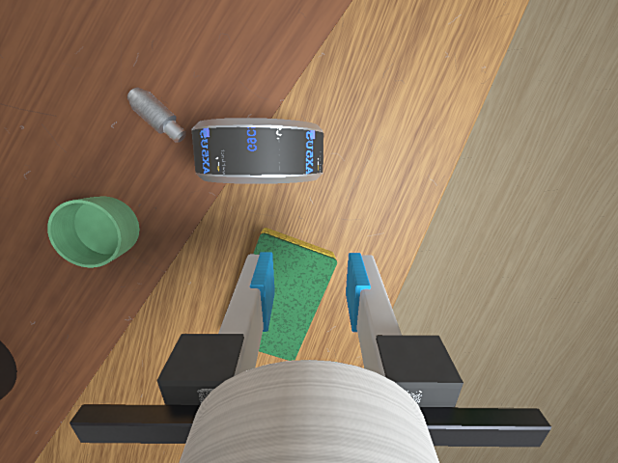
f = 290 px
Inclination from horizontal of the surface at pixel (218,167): 27°
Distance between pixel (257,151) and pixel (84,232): 0.186 m
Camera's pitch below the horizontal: 75°
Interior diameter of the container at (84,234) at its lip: 0.048 m
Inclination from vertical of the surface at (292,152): 59°
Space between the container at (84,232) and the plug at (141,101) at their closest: 0.067 m
